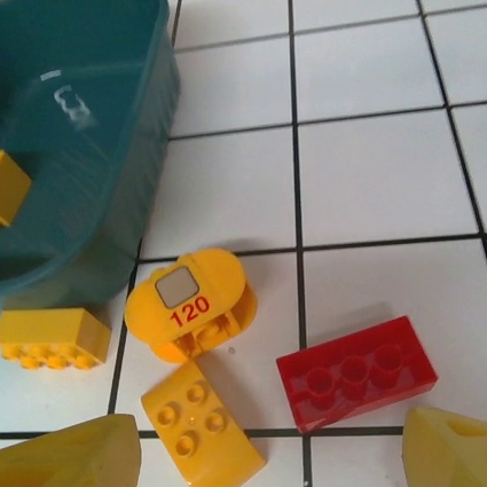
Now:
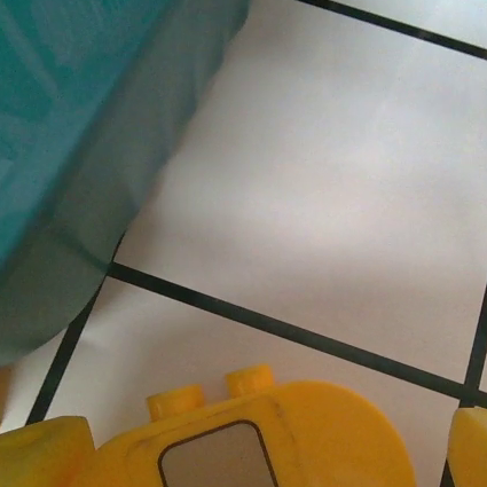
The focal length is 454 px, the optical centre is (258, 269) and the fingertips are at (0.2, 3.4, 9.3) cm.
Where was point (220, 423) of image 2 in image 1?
[173, 269]
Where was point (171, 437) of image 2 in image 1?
[158, 277]
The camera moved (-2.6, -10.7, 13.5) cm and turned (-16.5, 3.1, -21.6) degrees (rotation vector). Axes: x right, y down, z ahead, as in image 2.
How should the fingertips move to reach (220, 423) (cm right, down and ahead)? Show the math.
Match in image 1: (173, 269)
Lens distortion: small
With the camera's turn undone = (173, 269) rotated by (16.5, -3.1, 21.6) degrees = (174, 98)
Disparity in y = 98 - 423 = -325 px
Pixels from centre = 98 - 269 = -171 px
Depth = (focal length * move down - pixels from centre * move ahead) / disparity = (454 * (-10.7) - (-171) * 13.5) / (-325) = (-4857.8 - (-2308.5)) / (-325) = -2549.3 / (-325) = 7.8 cm
Right of the camera = (x - centre x) * depth / focal length = (220 - 258) * 7.8 / 454 = -0.7 cm
Down from the camera = (y - centre y) * depth / focal length = (423 - 269) * 7.8 / 454 = 2.6 cm
From the fingertips = (right, down, depth) - fingertips = (-0.7, 2.6, 7.8) - (0.2, 3.4, 9.3) = (-0.9, -0.8, -1.5) cm
Between the fingers? maybe
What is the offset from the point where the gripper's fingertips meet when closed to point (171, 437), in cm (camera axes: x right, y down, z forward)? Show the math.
Match in image 1: (158, 277)
Lens distortion: small
With the camera's turn undone = (158, 277) rotated by (16.5, -3.1, 21.6) degrees = (157, 100)
Disparity in y = 100 - 437 = -337 px
Pixels from centre = 100 - 269 = -169 px
Depth = (focal length * move down - pixels from centre * move ahead) / disparity = (454 * (-10.7) - (-169) * 13.5) / (-337) = (-4857.8 - (-2281.5)) / (-337) = -2576.3 / (-337) = 7.6 cm
Right of the camera = (x - centre x) * depth / focal length = (171 - 258) * 7.6 / 454 = -1.5 cm
Down from the camera = (y - centre y) * depth / focal length = (437 - 269) * 7.6 / 454 = 2.8 cm
From the fingertips = (right, down, depth) - fingertips = (-1.5, 2.8, 7.6) - (0.2, 3.4, 9.3) = (-1.7, -0.6, -1.7) cm
Between the fingers? maybe
